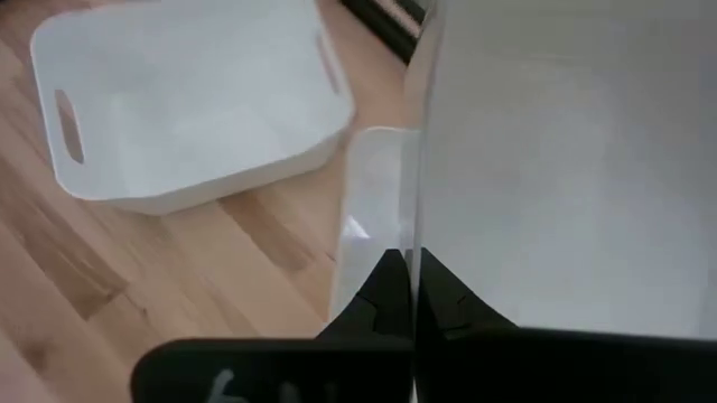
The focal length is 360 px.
Query: what is distance of the point at (x=235, y=203) to the camera
A rough figure will do.
Result: 13 inches.
Query: i need the depth for the point at (x=252, y=244)
A rough figure will do.
Result: 12 inches.
Query: From the camera, how far is the point at (x=381, y=265)? A rough figure will do.
Result: 4 inches.
